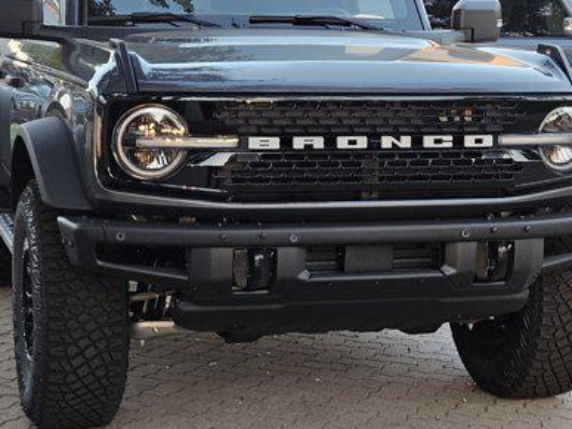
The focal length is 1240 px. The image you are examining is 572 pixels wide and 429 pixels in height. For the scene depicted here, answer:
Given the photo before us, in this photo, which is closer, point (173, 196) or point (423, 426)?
point (173, 196)

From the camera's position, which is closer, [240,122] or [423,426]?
[240,122]

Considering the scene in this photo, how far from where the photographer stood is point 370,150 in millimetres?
4157

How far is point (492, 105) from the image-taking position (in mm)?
4277

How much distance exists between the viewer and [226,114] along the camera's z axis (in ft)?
13.2

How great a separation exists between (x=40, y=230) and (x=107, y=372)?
0.57 m

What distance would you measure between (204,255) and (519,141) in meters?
1.18

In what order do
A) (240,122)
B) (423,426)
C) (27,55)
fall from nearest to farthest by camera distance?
1. (240,122)
2. (423,426)
3. (27,55)

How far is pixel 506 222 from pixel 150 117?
1.25 metres

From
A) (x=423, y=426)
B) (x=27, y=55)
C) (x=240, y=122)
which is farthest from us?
(x=27, y=55)

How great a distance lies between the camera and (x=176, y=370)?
18.4 ft

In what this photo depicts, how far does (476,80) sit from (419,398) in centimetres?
152

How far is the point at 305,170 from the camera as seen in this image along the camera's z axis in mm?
4098

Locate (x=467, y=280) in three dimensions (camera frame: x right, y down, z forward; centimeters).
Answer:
(61, 22, 421)

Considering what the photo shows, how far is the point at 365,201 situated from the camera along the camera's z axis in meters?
4.14

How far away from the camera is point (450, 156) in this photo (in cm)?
425

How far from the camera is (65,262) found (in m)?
4.38

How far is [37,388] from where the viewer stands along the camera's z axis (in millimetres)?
4511

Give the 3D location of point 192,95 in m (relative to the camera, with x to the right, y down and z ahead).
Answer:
(-0.30, -0.39, 4.02)

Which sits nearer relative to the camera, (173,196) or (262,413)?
(173,196)

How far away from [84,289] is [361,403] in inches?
54.3

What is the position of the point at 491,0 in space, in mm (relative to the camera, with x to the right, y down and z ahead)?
(956, -994, 5769)

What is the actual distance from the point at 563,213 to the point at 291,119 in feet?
3.58
